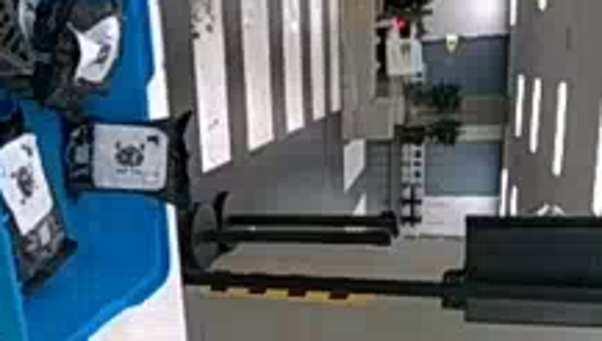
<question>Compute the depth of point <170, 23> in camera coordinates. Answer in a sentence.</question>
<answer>Point <170, 23> sits about 8.4 feet away.</answer>
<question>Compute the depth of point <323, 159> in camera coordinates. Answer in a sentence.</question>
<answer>Point <323, 159> sits about 19.3 feet away.</answer>
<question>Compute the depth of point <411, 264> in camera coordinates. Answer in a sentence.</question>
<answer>Point <411, 264> sits about 9.4 feet away.</answer>
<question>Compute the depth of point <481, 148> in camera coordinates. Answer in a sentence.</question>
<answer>Point <481, 148> sits about 36.5 feet away.</answer>
